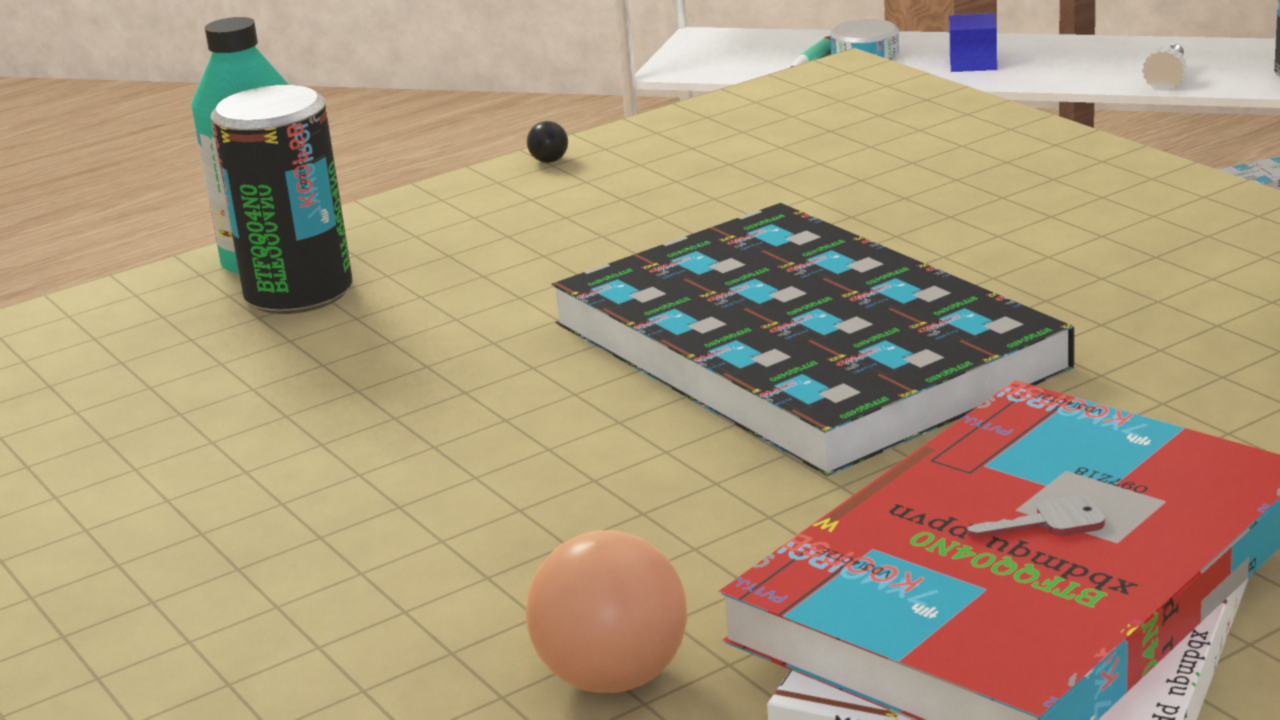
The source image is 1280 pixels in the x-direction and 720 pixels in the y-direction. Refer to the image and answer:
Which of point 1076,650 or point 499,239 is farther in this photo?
point 499,239

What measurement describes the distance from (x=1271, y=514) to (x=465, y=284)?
0.547 m

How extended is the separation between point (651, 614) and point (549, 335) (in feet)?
1.228

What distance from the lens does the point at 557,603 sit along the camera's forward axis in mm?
854

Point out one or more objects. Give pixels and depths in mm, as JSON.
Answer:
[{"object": "key", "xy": [1050, 517], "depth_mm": 887}, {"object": "ball", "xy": [606, 611], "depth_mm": 847}]

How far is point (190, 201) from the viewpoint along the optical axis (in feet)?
13.488

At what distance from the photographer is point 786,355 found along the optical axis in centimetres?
110.0

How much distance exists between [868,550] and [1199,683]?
0.466 ft

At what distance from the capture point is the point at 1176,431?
3.122 feet

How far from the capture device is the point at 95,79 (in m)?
4.865

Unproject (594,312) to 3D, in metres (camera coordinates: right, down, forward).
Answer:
(-0.025, -0.026, 1.178)

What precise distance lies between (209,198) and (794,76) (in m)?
0.471

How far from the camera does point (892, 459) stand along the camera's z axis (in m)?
1.043

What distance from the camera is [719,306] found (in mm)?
1160

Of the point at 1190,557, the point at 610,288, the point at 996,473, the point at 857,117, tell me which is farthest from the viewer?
the point at 857,117

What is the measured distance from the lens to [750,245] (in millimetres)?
1232

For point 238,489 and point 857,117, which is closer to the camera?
point 238,489

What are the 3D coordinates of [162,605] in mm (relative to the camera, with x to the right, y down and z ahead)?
(-219, 113, 978)
